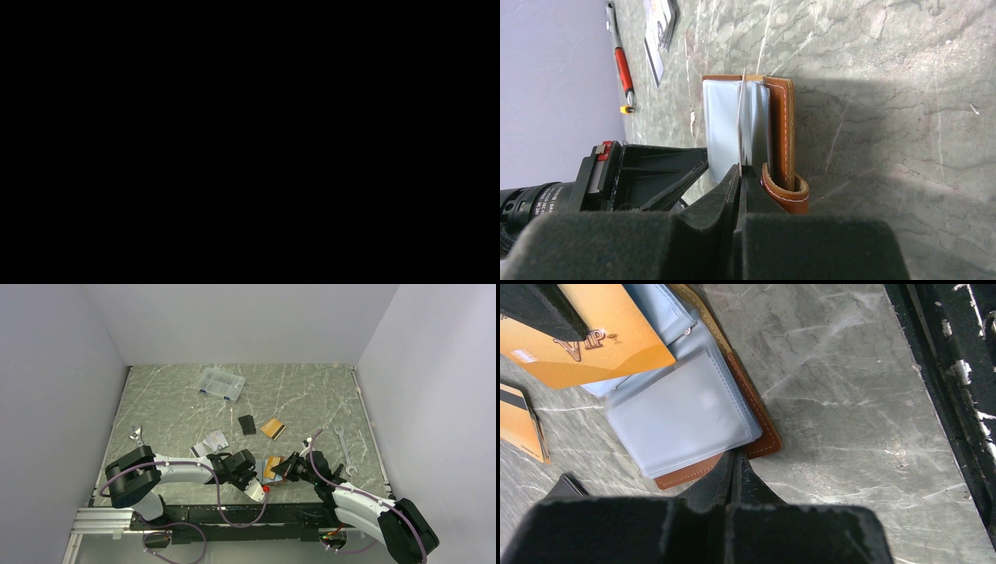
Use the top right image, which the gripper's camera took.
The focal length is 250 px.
Query: Range to the red-handled screwdriver at pixel <622, 70> in meters?
Result: Around 0.527m
Query: Range to the sleeves at pixel <722, 122> in meters?
Result: Around 0.193m
Query: Range to point <685, 167> in meters?
Result: Around 0.230m
Query: Range to point <902, 172> in meters?
Result: Around 0.107m
Query: Range to point <556, 249> in meters?
Result: Around 0.030m
Query: Range to point <711, 172> in meters?
Result: Around 0.235m
Query: distance camera point <964, 231>
Report lengths in meters.
Result: Around 0.093m
